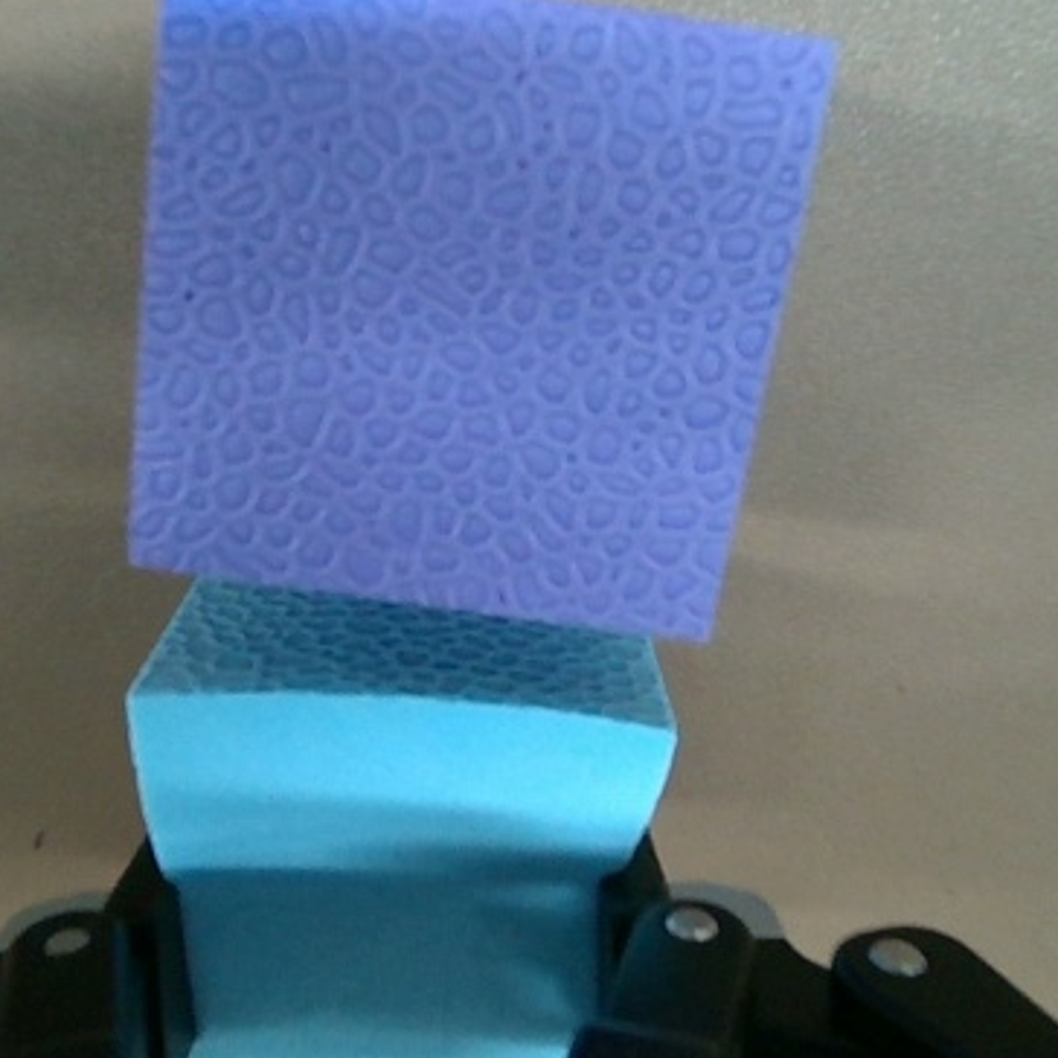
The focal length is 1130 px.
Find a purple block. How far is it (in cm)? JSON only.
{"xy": [469, 236], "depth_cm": 10.0}
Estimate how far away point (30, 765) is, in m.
0.192
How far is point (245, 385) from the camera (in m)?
0.105
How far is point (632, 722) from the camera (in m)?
0.118
